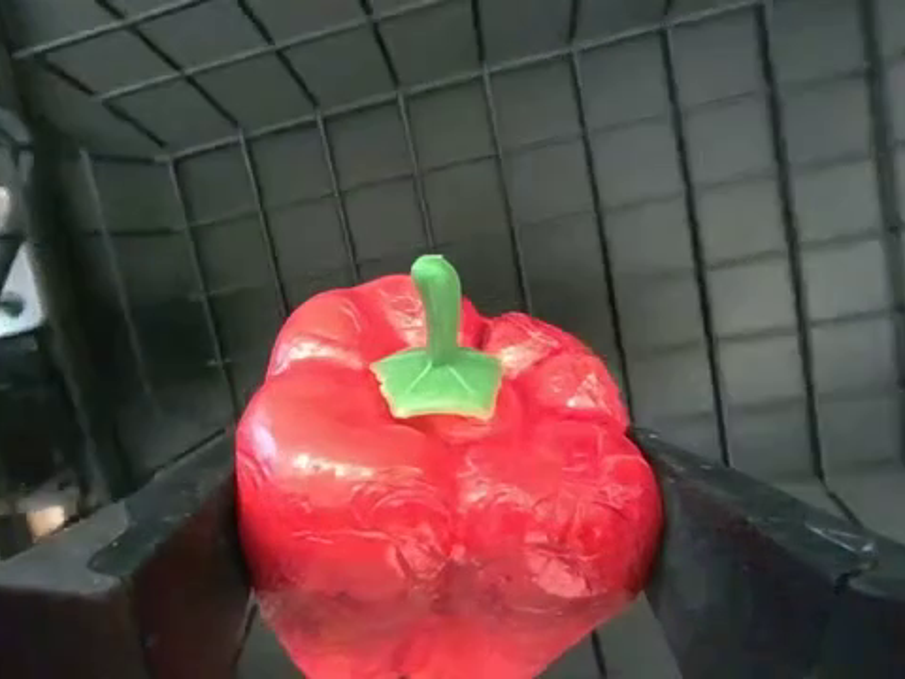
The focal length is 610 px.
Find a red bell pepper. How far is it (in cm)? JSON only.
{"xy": [442, 481], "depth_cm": 8.5}
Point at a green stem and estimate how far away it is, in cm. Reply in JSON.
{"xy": [436, 312], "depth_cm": 9.7}
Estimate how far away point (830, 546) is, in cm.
6.4
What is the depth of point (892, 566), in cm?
6.0
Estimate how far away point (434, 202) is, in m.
0.212
